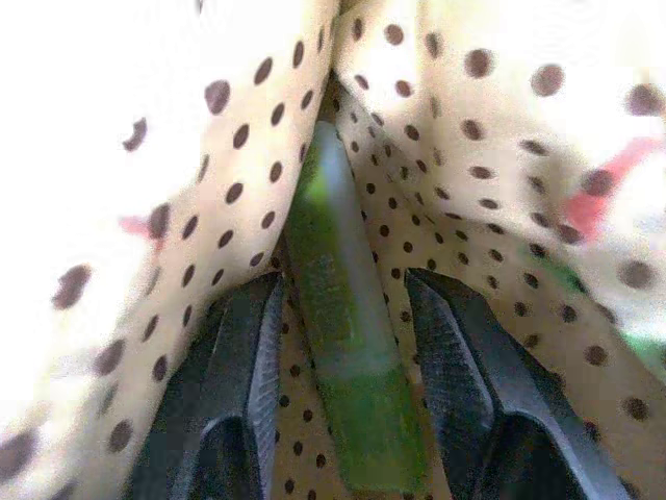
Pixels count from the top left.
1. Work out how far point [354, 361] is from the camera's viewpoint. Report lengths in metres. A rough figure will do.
0.11 metres
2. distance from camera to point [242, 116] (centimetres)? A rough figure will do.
7 centimetres
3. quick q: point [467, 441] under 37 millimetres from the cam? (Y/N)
N
